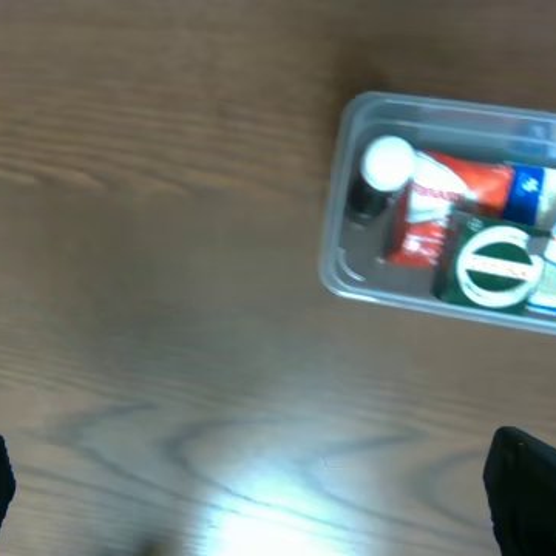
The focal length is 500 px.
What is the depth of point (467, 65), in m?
0.409
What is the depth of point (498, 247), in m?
0.339
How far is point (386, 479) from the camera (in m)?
0.412
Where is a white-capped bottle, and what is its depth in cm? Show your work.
Location: (380, 173)
Edge pixels: (360, 167), (401, 187)
Span in pixels = √((401 − 360)² + (187 − 167)²) = 46 px
Physical span ≈ 2.9 cm
Distance from the camera = focal length × physical span / span in pixels = 500 × 2.9 / 46 = 31.5 cm
